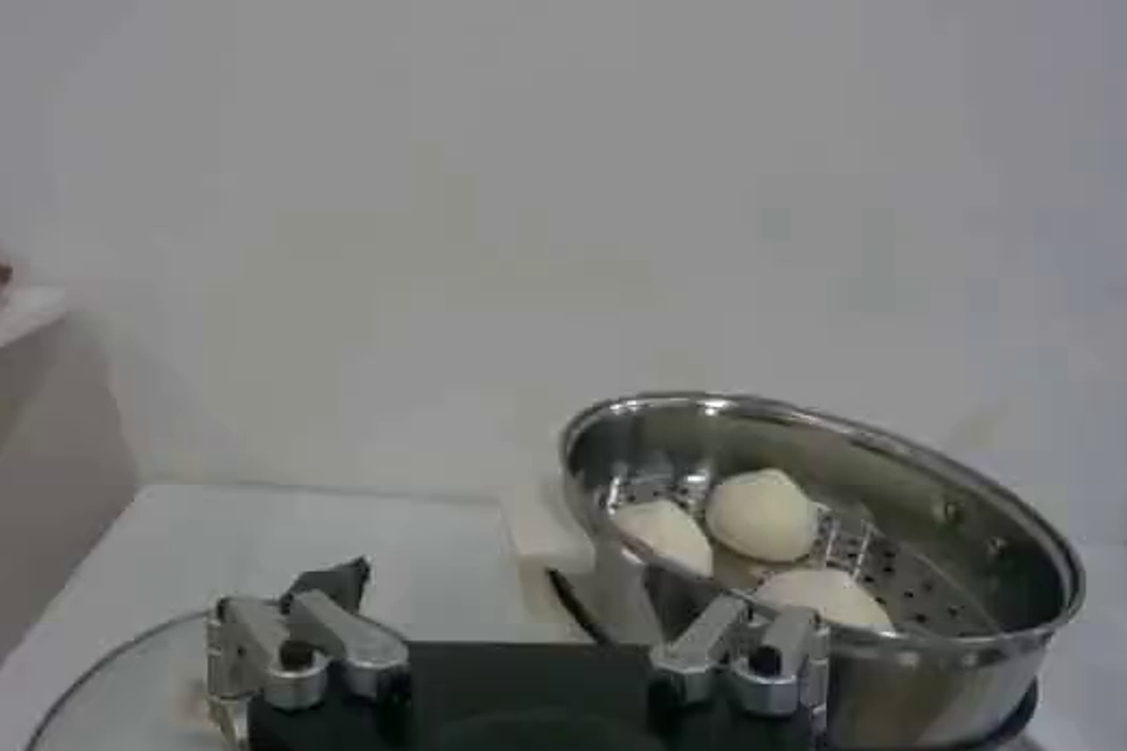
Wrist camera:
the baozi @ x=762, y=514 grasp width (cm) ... 7.2
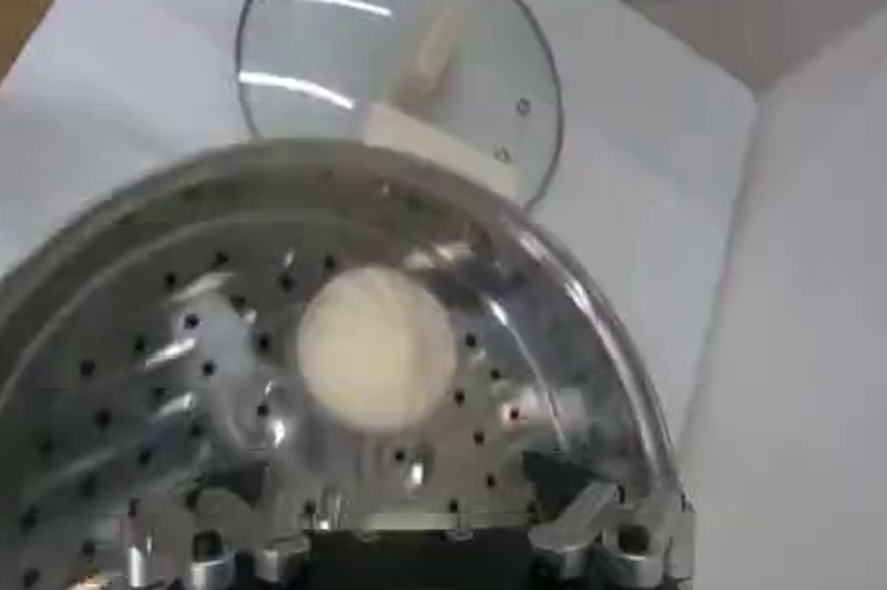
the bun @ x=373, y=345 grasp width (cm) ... 7.1
